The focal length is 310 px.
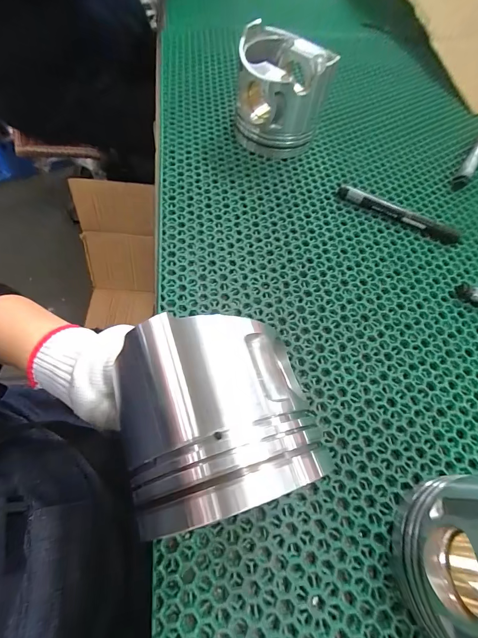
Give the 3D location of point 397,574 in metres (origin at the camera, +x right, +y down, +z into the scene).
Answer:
(0.108, 0.173, 0.211)

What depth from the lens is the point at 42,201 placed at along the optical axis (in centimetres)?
111.3

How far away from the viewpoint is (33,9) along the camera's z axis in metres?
0.67

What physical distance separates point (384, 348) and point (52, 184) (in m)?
1.24

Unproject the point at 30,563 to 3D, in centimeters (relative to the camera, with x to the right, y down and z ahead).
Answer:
(-16.7, 19.6, 24.0)

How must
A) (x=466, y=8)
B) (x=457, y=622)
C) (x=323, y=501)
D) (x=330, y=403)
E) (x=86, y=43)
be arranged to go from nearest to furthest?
(x=457, y=622)
(x=323, y=501)
(x=330, y=403)
(x=466, y=8)
(x=86, y=43)

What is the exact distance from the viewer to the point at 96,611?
0.32m

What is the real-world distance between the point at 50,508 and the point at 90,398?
147 mm

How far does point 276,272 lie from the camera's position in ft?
1.05

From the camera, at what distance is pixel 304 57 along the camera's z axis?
14.18 inches

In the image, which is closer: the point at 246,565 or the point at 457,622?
the point at 457,622

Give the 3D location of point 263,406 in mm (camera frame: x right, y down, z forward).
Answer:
(12, 42, 146)

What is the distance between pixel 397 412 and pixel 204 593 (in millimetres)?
197

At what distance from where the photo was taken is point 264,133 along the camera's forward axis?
1.230ft

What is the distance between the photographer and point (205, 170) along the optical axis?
0.38 m

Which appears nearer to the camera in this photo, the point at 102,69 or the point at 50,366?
the point at 50,366

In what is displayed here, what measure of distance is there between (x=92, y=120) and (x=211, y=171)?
0.87m

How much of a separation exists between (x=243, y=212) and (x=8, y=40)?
93.1cm

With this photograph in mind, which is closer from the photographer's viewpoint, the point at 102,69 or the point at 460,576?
the point at 460,576

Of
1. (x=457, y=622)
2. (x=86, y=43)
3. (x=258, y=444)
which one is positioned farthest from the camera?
(x=86, y=43)

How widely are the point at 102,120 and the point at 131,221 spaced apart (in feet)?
1.25

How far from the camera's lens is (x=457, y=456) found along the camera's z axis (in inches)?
9.95

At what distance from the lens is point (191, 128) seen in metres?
0.42
